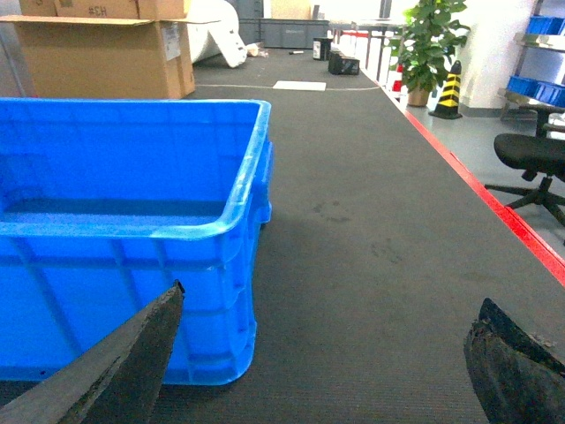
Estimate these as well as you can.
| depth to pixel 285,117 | 107 cm. |
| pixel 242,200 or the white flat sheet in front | Pixel 242,200. |
